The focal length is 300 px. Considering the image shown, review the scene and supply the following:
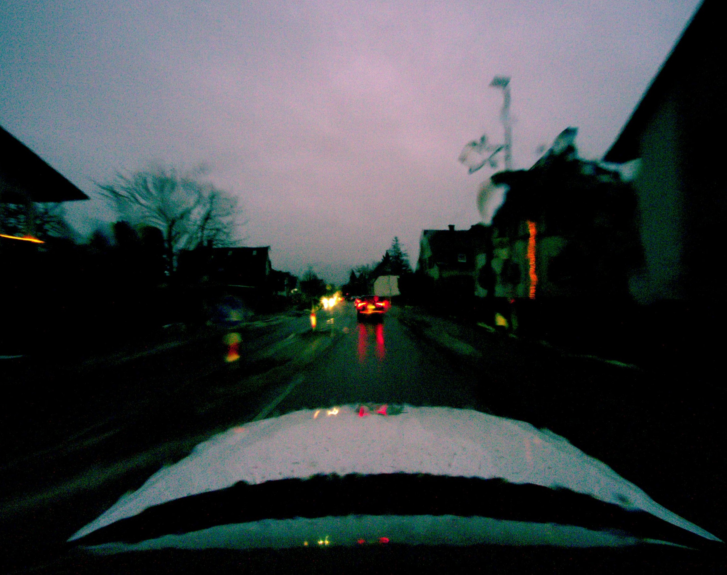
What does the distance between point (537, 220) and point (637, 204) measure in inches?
270

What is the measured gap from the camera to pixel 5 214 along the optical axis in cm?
1350

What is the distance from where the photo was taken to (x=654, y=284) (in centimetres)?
934

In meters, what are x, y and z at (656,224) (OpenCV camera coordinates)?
(9.56, -2.03, 9.29)

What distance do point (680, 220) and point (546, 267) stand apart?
8.04m

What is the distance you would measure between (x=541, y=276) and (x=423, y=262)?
26.9 m

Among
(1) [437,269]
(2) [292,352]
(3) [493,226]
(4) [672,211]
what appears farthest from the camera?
(1) [437,269]

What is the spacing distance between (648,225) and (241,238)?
22.6 meters

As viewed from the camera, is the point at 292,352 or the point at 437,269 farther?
the point at 437,269

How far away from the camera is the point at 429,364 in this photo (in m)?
6.55

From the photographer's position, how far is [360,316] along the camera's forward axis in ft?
62.0

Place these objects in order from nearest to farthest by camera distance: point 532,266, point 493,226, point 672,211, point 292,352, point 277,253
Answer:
point 277,253 < point 292,352 < point 672,211 < point 532,266 < point 493,226

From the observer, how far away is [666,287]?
8958 mm

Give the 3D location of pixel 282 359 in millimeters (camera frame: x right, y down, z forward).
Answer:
(-1841, 1604, 6674)

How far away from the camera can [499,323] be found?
10.1 metres

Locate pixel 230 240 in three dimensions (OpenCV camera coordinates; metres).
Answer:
(-9.85, -3.41, 22.31)

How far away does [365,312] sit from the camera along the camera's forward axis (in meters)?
18.8

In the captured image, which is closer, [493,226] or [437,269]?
[493,226]

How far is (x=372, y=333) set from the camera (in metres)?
18.7

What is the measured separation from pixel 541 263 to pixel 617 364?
42.9ft

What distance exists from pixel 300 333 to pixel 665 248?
42.1 ft

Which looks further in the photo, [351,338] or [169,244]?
[169,244]

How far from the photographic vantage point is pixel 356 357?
7.48 m
